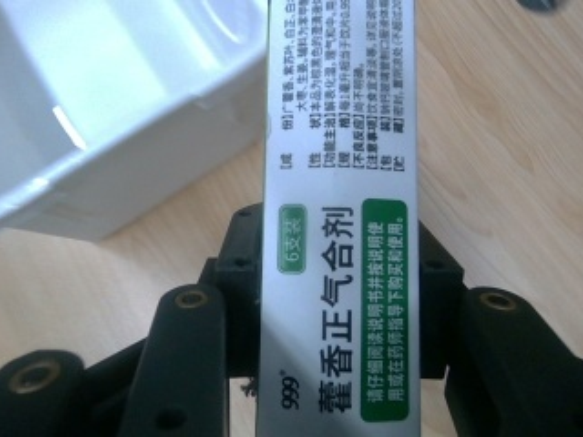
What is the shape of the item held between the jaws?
It is a long rectangular box.
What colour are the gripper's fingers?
The gripper's fingers are black.
I want to know how far the medicine box at column 339, row 228 is from the camera. Roughly is fine. Answer in a sentence.
The medicine box at column 339, row 228 sits about 3in away.
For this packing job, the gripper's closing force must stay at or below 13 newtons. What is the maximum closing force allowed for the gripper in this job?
13 newtons
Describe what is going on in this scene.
A black gripper is holding a printed carton with Chinese text and green panels between its jaws. Below it is a light wood-grain surface, and a white plastic bin sits at the upper left.
